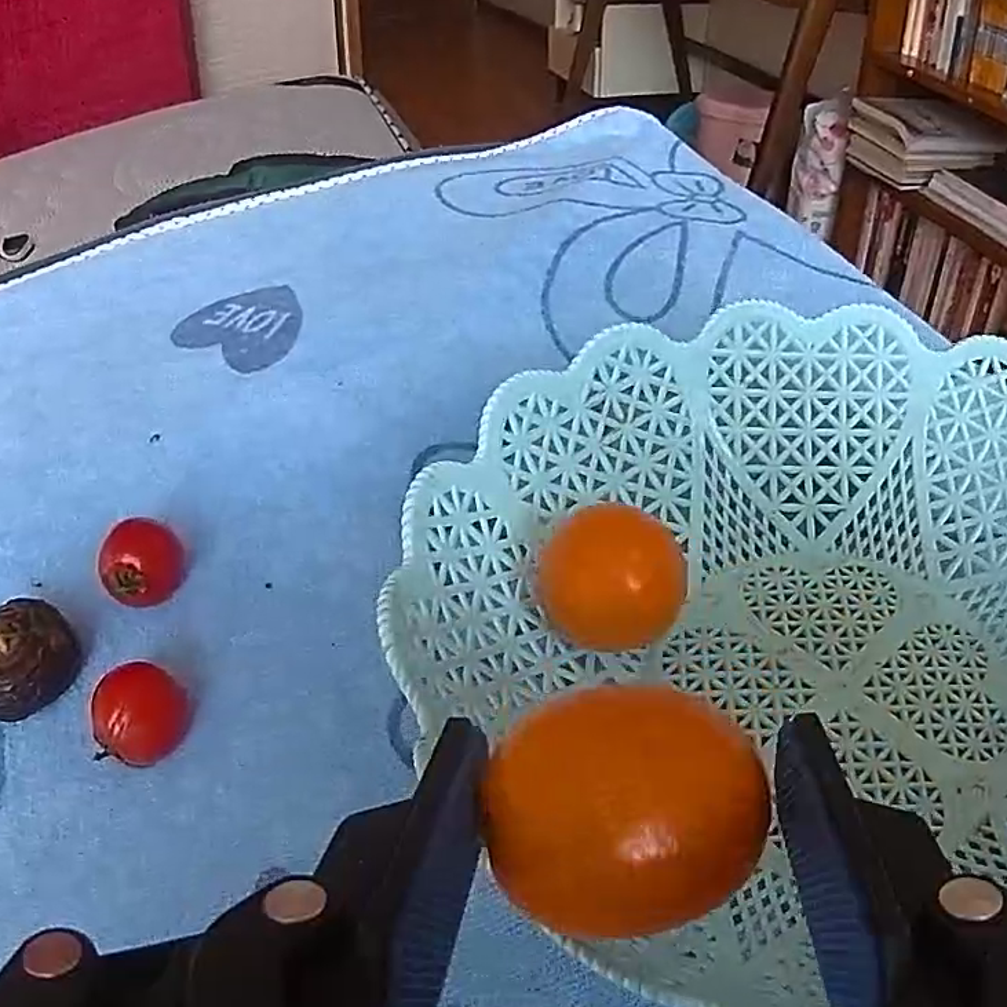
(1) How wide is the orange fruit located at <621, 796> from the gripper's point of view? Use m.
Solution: 0.036 m
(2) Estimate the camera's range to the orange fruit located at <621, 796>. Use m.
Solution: 0.095 m
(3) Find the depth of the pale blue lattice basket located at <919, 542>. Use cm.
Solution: 25.2 cm
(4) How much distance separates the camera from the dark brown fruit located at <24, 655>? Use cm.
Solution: 19.5 cm
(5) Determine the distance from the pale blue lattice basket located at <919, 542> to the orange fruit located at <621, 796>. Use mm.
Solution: 182 mm
